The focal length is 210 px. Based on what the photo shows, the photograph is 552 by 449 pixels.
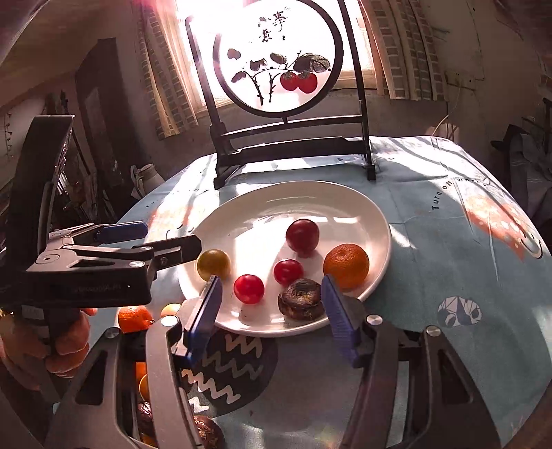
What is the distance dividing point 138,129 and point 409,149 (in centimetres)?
170.1

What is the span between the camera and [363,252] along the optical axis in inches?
7.24

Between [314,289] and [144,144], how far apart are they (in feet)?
5.536

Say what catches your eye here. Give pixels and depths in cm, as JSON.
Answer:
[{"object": "dark zigzag mat", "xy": [235, 370], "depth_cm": 16.0}, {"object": "round painted screen", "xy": [276, 59], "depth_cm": 34.0}, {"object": "blue tablecloth", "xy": [449, 242], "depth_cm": 19.3}]

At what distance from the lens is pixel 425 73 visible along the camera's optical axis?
52.5cm

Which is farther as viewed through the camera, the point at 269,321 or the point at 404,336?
the point at 269,321

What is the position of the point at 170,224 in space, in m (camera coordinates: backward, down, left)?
(-0.391, -0.001, 0.206)

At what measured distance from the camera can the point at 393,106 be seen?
77.1 centimetres

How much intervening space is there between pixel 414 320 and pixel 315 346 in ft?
0.311

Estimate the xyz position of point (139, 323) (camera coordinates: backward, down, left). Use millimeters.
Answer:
(-185, 110, 150)

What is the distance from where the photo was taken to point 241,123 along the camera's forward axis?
1.071m

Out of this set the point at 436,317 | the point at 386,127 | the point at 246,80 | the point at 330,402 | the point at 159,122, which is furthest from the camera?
the point at 159,122

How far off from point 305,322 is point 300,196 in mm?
213

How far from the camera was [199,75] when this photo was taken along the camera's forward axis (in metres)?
0.392

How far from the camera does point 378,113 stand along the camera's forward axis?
0.822 metres

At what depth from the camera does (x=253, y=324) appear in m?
0.181

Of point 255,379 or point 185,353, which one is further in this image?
point 255,379

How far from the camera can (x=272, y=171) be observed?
0.492m
